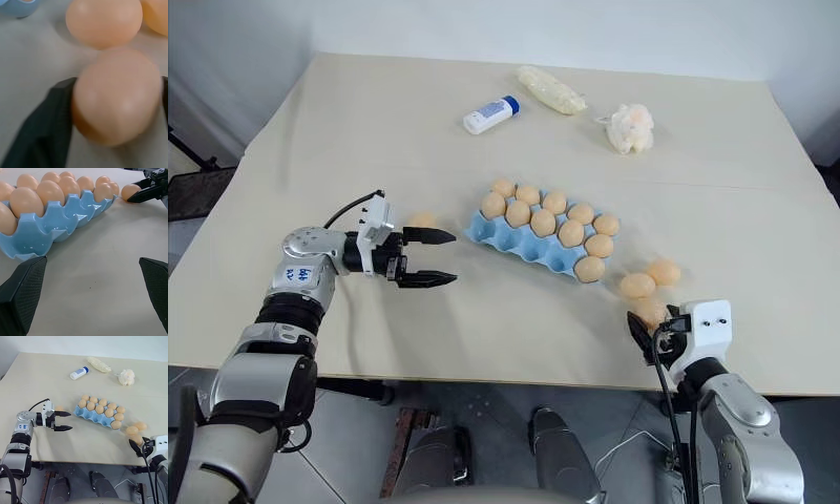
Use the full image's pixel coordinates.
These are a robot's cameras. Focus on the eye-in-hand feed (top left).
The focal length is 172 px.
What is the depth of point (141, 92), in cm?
7.4
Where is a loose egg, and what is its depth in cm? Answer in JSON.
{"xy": [117, 94], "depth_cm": 7.1}
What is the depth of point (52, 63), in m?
0.122
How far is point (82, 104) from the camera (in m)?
0.074
